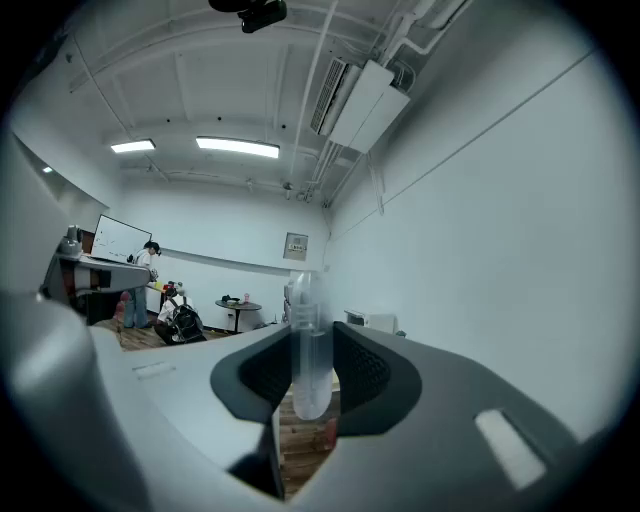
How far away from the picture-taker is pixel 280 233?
3.005 meters

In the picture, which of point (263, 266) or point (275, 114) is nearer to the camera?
point (275, 114)

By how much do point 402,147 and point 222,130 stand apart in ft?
8.360

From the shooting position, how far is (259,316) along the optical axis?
2702 mm

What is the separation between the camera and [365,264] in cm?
174.7

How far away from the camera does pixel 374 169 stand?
5.821ft

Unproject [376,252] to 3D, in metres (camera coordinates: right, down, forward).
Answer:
(0.600, -0.002, 1.566)

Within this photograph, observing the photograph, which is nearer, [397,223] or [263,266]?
[397,223]

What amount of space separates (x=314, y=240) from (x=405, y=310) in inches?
92.48

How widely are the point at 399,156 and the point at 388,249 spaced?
1.006 m

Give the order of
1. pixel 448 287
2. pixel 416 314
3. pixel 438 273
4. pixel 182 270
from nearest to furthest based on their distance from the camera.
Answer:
pixel 448 287, pixel 438 273, pixel 416 314, pixel 182 270

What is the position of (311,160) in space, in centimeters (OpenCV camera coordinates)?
(-15.8, -160.8, 239.4)

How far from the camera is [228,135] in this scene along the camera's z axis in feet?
5.985

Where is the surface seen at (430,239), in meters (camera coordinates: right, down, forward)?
(0.785, -0.094, 0.940)

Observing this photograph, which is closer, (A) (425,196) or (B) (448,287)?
(B) (448,287)

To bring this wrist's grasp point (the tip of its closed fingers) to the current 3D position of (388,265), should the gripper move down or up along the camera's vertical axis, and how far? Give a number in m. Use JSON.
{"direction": "down", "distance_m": 0.068}

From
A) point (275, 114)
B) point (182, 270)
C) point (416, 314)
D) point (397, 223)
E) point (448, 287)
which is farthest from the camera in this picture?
point (182, 270)

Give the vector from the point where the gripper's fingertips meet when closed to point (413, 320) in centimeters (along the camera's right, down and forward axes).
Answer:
(69.4, 44.9, 85.4)

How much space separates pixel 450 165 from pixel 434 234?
51.7cm

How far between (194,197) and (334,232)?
3.131 metres

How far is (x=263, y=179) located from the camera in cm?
263.8

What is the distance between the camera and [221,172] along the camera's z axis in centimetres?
242.5

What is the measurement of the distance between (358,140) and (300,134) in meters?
1.006

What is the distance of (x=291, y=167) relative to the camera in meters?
2.160

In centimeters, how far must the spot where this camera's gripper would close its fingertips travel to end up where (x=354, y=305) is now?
186.7

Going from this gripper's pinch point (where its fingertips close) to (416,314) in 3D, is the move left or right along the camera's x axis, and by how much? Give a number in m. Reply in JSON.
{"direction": "right", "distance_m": 0.705}

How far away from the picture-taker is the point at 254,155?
7.403 feet
